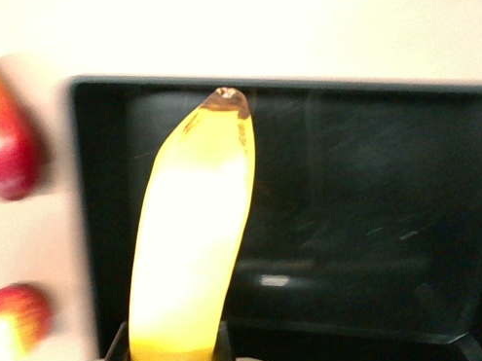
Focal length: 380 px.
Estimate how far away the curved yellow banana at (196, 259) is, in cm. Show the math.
Real size ≈ 3.3 cm
Edge pixels: (135, 248), (234, 267)
Size in pixels = √((234 - 135)² + (267 - 248)²) = 101 px
Distance = focal length × real size / size in pixels = 380 × 3.3 / 101 = 12.4 cm
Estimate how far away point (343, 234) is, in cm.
32.2
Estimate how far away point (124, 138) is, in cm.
30.8
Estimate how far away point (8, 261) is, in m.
0.383
